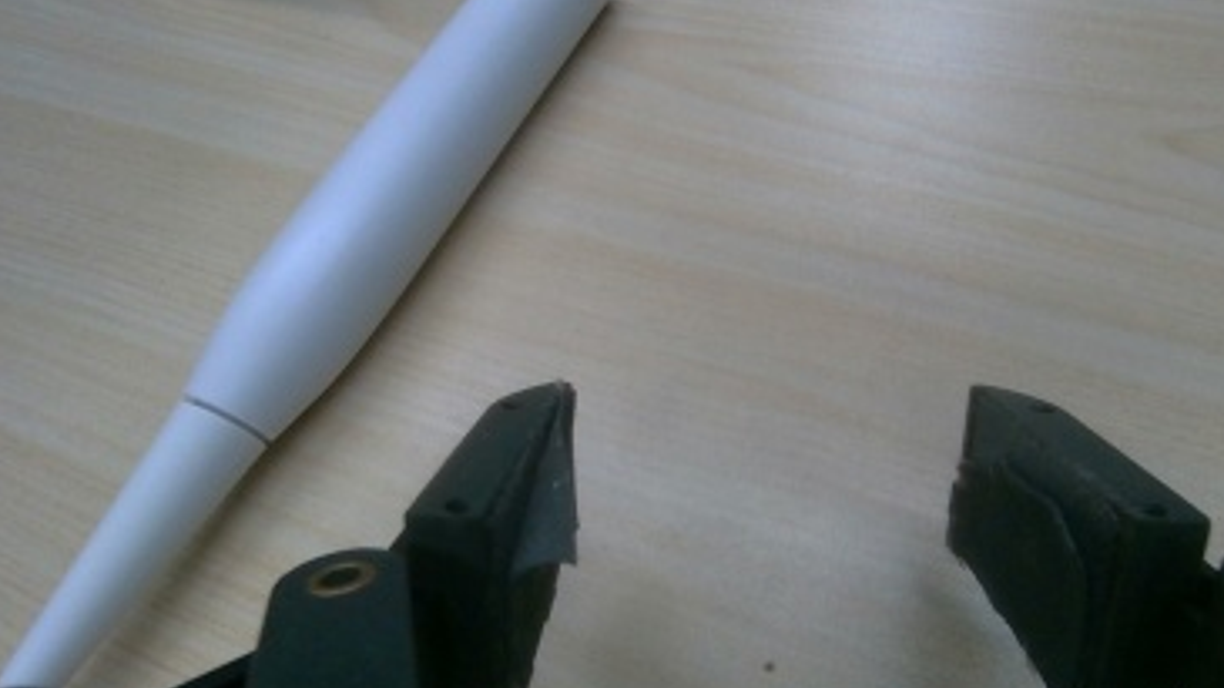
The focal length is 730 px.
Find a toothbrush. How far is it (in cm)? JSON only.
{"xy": [347, 253], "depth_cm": 14.4}
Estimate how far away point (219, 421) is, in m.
0.14
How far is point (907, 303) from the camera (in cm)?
14.6
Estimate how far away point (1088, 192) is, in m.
0.15
